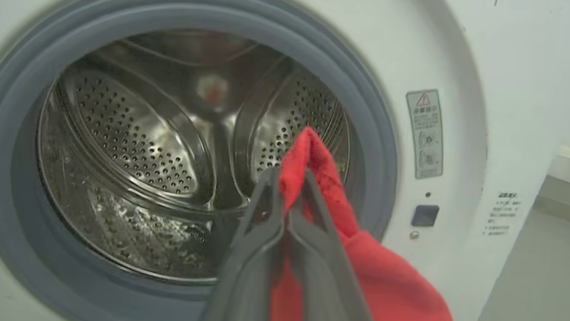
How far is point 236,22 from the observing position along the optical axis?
9.69 inches

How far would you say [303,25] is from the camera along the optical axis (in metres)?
0.25

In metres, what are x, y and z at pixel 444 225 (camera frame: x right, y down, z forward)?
(0.153, 0.063, 0.349)

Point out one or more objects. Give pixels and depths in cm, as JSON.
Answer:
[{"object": "steel drum", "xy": [149, 150], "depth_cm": 68.5}]

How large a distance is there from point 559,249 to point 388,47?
1.24 metres

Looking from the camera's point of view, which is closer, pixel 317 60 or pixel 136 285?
pixel 317 60

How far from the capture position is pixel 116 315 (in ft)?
1.16

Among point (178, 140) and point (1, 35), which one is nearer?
point (1, 35)

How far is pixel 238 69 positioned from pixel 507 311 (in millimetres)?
862

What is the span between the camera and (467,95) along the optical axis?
0.28 m

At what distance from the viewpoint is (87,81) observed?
621 mm

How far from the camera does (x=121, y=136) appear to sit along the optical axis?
670 mm

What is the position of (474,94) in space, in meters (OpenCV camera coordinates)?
(0.147, -0.051, 0.280)

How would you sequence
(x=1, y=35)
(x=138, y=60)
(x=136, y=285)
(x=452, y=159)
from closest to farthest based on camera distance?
(x=1, y=35)
(x=452, y=159)
(x=136, y=285)
(x=138, y=60)

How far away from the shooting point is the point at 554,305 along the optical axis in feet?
3.02

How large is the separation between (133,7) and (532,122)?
12.30 inches

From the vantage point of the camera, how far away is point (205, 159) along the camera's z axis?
69.4 centimetres

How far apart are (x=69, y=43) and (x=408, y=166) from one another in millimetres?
272
